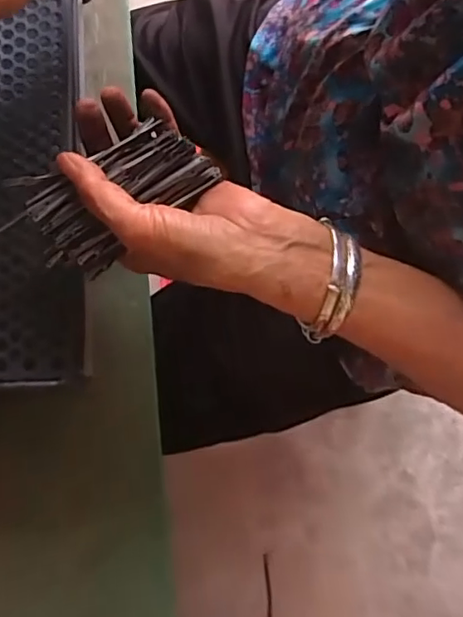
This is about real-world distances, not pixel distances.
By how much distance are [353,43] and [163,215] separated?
20.6cm

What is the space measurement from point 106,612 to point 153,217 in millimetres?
309

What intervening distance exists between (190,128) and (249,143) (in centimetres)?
7.7

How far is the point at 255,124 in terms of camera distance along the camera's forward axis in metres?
0.511

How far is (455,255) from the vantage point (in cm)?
32.3

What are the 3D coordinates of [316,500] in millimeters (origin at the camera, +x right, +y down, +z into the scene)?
(121, 286, 1080)

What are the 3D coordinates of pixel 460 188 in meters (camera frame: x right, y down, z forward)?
(0.115, -0.067, 0.306)

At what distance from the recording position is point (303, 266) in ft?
0.990

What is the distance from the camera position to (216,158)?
559mm

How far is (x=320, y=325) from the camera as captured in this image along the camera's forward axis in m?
0.319

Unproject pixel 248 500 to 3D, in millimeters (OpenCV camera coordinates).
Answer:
(11, 285, 1044)

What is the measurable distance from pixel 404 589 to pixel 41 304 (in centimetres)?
98.2

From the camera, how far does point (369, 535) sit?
1101 mm

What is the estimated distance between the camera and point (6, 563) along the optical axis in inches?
17.33

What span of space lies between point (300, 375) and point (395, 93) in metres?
0.289

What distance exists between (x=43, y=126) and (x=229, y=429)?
31.4 centimetres

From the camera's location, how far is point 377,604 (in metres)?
1.143

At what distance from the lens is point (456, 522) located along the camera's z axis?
1.142 metres
